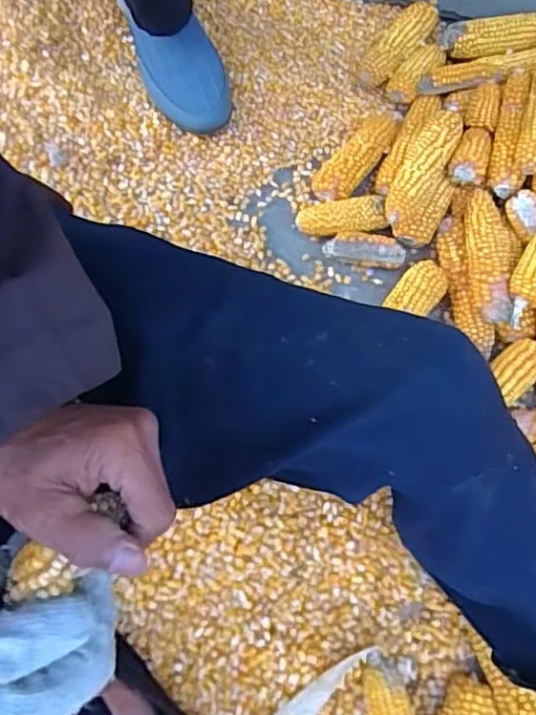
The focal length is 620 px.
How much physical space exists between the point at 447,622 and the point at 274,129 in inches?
23.75

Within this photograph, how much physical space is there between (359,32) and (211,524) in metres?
0.665

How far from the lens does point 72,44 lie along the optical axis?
82.4 cm

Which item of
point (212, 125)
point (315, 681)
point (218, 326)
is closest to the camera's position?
point (218, 326)

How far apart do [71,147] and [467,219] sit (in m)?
0.515

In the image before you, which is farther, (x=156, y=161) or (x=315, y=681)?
(x=156, y=161)

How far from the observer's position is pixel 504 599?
53.1 centimetres

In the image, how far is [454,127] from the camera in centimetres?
71.4

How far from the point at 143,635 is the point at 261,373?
40.1 cm

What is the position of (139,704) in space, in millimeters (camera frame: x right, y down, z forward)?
(-103, 282, 628)

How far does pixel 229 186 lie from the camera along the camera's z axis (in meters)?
0.791

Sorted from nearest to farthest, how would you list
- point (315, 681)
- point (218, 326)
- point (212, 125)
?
point (218, 326) < point (315, 681) < point (212, 125)

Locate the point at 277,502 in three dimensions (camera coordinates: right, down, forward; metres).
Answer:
(0.014, 0.140, 0.697)

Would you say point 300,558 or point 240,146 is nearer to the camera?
point 300,558

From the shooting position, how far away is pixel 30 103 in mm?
795

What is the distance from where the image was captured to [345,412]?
0.377 meters

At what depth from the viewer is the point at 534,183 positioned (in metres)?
0.697

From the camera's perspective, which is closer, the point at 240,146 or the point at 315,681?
the point at 315,681

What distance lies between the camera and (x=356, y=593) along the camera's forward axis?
0.696m

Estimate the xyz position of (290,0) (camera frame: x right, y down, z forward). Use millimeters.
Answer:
(30, -534, 839)

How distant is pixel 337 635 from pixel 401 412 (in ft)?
1.281

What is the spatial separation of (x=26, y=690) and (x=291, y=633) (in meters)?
0.408

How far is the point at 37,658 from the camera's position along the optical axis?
1.009 ft
